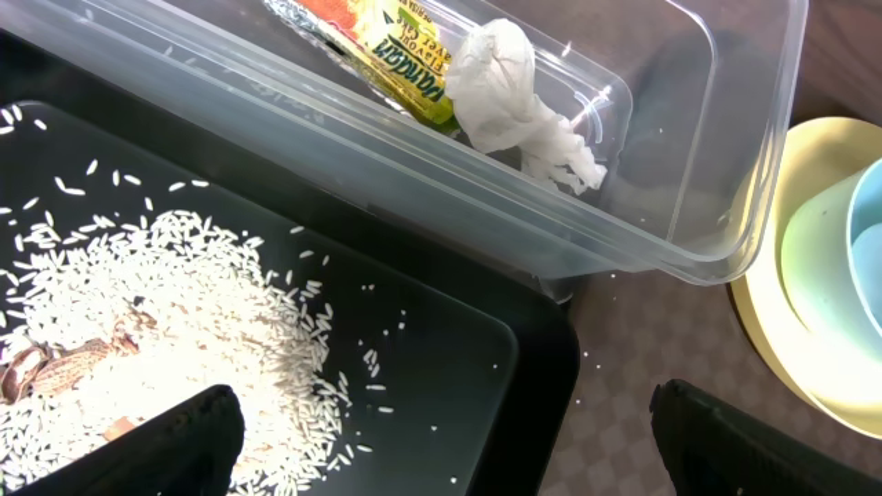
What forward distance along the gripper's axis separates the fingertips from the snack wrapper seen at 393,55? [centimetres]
16 cm
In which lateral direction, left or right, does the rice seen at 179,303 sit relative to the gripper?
left
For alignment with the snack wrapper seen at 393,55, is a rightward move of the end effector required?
no
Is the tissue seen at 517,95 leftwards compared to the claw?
no
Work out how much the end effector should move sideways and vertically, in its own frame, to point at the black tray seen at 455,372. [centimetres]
right by 1 cm / down by 7 cm
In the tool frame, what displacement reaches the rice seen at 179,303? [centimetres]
left by 11 cm / down by 3 cm / forward by 9 cm
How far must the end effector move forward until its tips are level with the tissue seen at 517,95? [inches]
5 in
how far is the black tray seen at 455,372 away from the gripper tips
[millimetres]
116 mm
